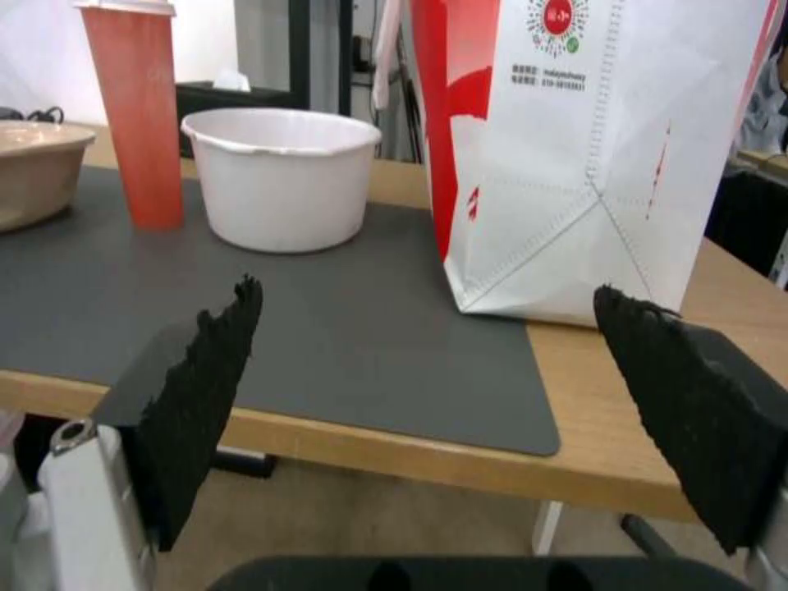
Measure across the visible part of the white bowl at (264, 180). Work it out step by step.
True span: about 18.3 cm
Edges: (200, 180), (368, 180)
Apparent span = 368 - 200 = 168 px
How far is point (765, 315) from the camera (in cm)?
44.0
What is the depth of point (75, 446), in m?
0.066
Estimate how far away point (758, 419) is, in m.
0.072
